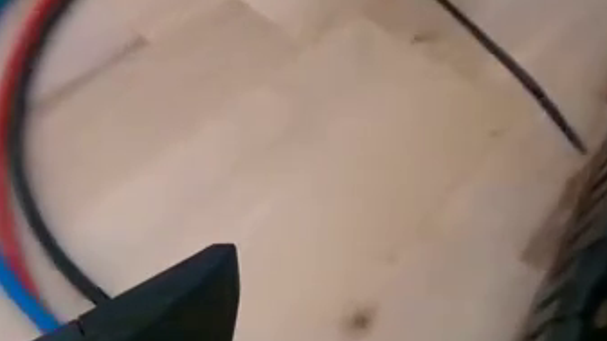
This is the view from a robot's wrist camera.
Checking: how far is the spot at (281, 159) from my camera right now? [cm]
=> 22.4 cm
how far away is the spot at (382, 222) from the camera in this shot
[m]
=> 0.213 m
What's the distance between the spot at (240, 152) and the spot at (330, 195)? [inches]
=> 1.5 in
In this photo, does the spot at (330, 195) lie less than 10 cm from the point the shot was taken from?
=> nope
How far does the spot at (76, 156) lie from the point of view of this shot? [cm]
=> 21.7 cm
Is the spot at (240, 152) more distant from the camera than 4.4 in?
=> yep
